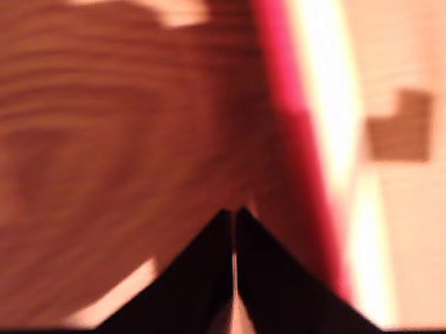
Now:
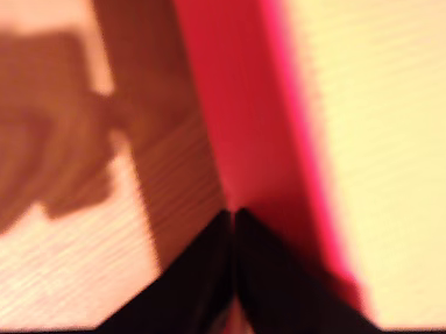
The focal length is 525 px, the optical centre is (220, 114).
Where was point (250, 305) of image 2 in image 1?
on the gripper
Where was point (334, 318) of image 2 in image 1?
on the gripper
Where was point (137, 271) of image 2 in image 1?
hidden
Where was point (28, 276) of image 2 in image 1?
hidden
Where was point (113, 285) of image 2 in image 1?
hidden
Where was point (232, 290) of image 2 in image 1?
on the gripper
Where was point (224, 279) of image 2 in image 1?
on the gripper
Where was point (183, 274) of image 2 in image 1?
on the gripper
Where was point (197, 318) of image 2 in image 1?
on the gripper
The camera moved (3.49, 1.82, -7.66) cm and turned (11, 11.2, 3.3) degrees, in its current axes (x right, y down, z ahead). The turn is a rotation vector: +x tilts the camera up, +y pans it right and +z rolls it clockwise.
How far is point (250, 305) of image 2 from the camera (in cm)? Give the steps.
Match in image 1: it moves with the camera, so can't triangulate
Estimated depth ~ 10.1 cm
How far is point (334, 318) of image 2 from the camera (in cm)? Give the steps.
Match in image 1: it moves with the camera, so can't triangulate
Estimated depth ~ 8.1 cm
